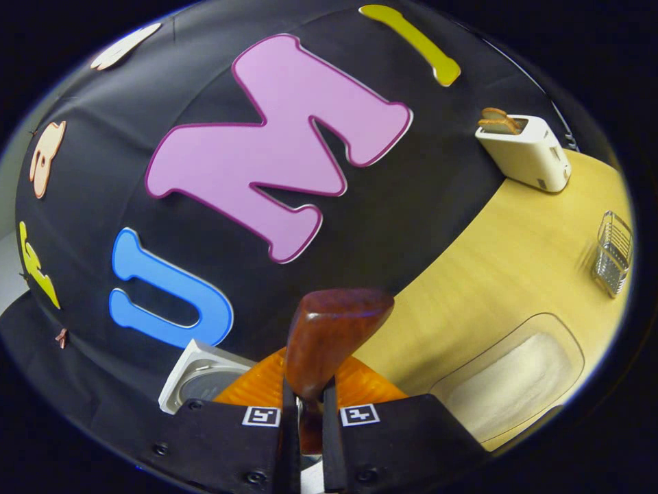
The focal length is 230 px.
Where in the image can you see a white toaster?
(524, 150)

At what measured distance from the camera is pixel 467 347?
318mm

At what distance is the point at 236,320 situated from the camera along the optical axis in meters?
0.398

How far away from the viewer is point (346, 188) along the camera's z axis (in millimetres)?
331

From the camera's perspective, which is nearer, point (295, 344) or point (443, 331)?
point (295, 344)

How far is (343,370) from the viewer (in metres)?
0.101

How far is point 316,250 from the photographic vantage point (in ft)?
1.227

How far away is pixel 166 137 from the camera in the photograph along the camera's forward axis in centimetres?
20.9

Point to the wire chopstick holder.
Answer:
(613, 252)

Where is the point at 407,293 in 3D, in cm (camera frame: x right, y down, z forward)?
(21.4, 14.0, 55.6)

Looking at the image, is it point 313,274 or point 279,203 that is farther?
point 313,274

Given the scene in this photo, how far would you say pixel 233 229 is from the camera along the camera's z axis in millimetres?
309

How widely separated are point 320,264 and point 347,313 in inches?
12.94

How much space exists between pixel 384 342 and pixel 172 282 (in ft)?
1.670

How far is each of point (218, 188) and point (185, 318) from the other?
1.011ft

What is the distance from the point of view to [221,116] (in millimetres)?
222

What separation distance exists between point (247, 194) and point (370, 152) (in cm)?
19.8

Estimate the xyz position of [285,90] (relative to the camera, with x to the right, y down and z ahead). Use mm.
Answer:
(-50, -243, 225)

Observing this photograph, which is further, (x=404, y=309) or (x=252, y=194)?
(x=404, y=309)
